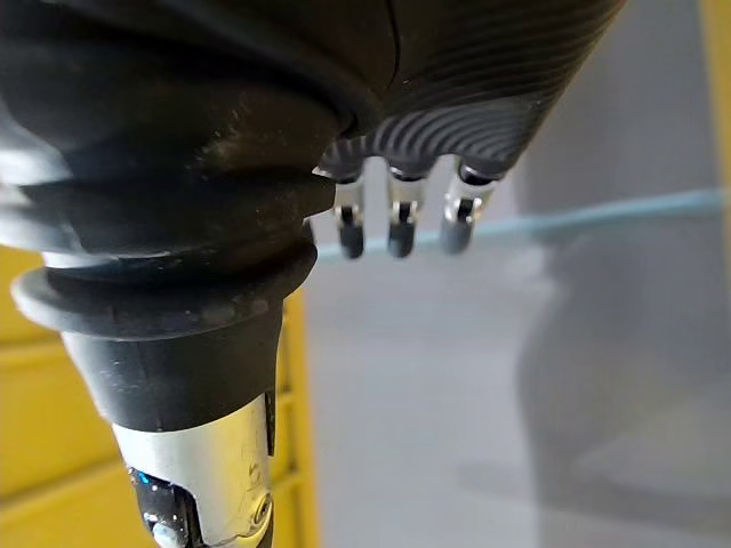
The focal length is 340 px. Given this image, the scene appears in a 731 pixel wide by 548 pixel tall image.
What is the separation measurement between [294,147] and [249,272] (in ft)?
0.07

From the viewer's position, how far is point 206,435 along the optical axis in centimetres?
7.3

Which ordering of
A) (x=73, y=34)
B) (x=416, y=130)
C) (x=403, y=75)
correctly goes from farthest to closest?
(x=416, y=130) > (x=403, y=75) > (x=73, y=34)

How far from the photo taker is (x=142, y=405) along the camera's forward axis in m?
0.07

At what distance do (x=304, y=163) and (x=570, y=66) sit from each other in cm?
6.3

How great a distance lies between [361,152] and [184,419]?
3.16 inches

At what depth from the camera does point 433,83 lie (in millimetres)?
69

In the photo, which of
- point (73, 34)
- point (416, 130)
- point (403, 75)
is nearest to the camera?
point (73, 34)

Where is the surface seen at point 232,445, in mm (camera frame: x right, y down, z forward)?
(-28, 36, 78)

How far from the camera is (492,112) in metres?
0.08

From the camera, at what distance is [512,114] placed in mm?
86

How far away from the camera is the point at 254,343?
0.07 meters

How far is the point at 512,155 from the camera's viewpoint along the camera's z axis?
115 mm

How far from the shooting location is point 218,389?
2.69 inches

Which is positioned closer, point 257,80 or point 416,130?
point 257,80

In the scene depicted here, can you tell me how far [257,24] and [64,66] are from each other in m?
0.02

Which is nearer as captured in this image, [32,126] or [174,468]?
[32,126]

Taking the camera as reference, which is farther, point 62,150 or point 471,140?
point 471,140

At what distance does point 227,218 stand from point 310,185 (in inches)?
0.75

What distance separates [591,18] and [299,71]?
6.0 centimetres

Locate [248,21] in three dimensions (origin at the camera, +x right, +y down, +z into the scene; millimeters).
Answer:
(-15, -37, 48)

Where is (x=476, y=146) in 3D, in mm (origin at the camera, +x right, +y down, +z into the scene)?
(35, -41, 100)

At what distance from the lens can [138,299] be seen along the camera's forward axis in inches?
2.10
